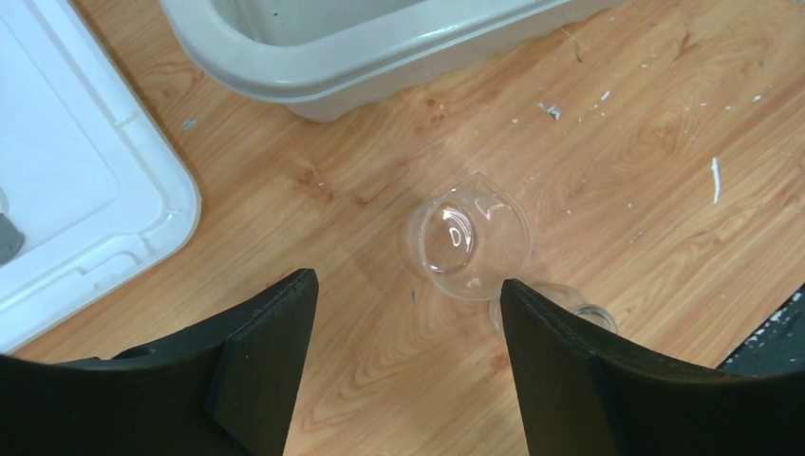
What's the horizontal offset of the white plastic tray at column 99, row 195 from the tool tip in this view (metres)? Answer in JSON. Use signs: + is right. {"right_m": -0.177}
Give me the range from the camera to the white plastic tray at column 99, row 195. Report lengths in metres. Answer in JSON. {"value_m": 0.230}
